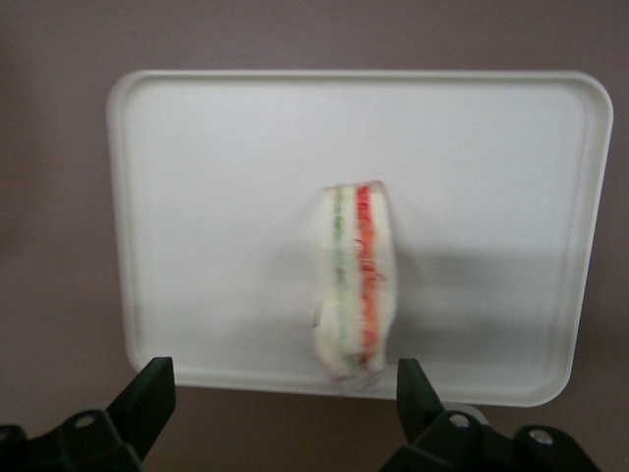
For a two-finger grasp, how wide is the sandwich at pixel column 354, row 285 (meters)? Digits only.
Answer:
0.059
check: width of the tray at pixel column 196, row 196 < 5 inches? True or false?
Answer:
false
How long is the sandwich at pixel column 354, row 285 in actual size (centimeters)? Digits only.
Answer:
14.2
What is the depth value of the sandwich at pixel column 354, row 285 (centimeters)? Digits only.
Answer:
27.2
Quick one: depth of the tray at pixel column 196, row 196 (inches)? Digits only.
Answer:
12.3
